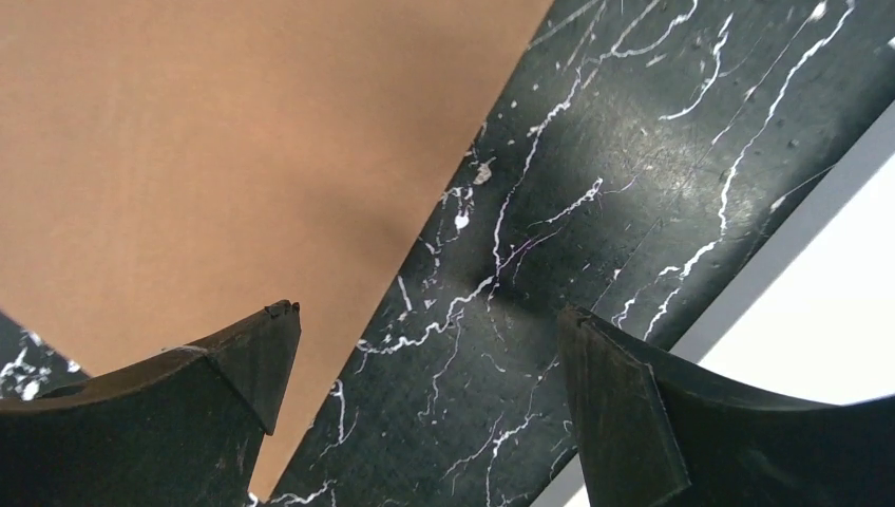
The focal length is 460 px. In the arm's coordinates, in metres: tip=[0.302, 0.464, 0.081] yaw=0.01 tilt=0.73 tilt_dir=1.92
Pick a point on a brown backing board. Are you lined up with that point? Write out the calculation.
Brown backing board: at (237, 134)
Where the gripper would land, going straight down: (465, 272)
Offset right in the image ≈ -0.108 m
Offset up in the image ≈ 0.062 m
Image right, in the arm's axes = (cos(yaw), sin(yaw)) = (cos(0.01), sin(0.01)) = (1.000, 0.010)
Image up, in the arm's axes = (-sin(yaw), cos(yaw)) = (-0.010, 1.000)
Move = offset right * image right + offset up * image up = -0.108 * (1.000, 0.010) + 0.062 * (-0.010, 1.000) = (-0.109, 0.061) m
Target = tip + move = (0.302, 0.464) + (-0.109, 0.061) = (0.193, 0.525) m
Length of the move = sqrt((-0.109)^2 + 0.061^2) = 0.125 m
Lined up (within 0.02 m)? 0.125 >= 0.02, so no
